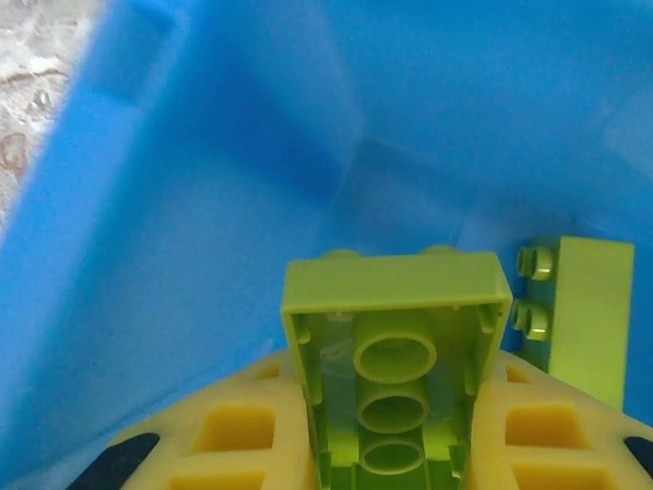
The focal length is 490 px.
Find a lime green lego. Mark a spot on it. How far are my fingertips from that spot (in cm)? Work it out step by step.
Where the fingertips would meet: at (388, 386), depth ≈ 9.3 cm
Lime green lego: at (393, 335), depth ≈ 6.7 cm
Ahead = object depth − fingertip depth = 6.7 − 9.3 = -2.6 cm
Right of the fingertips ≈ 0.0 cm
Down from the fingertips ≈ -1.7 cm
Total distance = √(ahead² + right² + down²) = √((-2.6)² + 0.0² + (-1.7)²) = 3.1 cm
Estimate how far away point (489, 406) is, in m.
0.070
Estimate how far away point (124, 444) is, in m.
0.060
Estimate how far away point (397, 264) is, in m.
0.068
